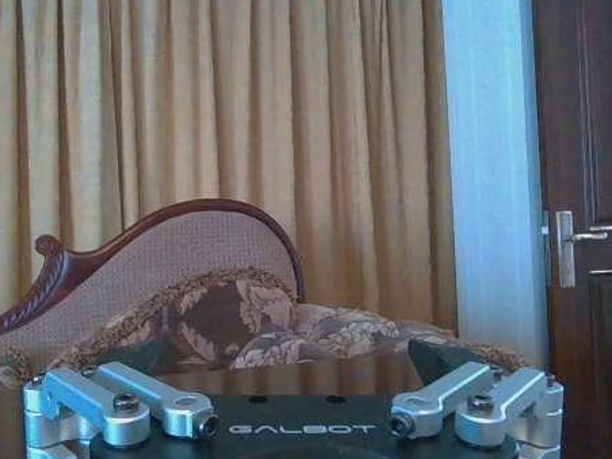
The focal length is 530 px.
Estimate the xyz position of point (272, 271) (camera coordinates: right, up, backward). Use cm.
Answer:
(-10.9, -13.5, -171.1)

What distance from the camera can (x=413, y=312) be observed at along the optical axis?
259.9cm

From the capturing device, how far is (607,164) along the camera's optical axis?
5.730 ft

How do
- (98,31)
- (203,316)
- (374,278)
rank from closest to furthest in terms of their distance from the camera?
1. (203,316)
2. (98,31)
3. (374,278)

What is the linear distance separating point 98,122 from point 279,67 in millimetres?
853

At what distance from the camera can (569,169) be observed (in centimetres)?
171.9

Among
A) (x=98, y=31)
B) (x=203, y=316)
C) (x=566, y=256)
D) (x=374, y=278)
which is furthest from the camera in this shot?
(x=374, y=278)

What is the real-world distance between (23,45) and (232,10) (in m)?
0.898

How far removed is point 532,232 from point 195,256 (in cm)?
110.7

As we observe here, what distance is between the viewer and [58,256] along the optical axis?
61.21 inches

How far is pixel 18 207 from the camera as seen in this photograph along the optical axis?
6.488ft

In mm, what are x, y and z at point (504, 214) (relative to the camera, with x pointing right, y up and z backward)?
(696, 53, -1938)

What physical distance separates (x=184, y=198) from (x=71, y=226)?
1.578ft

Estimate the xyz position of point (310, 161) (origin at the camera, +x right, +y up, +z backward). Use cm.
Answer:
(1.9, 31.2, -245.7)

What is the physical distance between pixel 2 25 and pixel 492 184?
1977 mm

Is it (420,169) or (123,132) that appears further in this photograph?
(420,169)

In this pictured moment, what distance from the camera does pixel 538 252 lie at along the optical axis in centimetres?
180.3

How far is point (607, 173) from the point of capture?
5.726 ft

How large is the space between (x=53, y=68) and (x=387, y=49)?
155.0 cm

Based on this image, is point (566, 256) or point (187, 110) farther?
point (187, 110)

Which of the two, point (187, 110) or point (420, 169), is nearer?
point (187, 110)

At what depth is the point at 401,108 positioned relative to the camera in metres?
2.645

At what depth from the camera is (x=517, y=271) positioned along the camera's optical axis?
188.9 cm
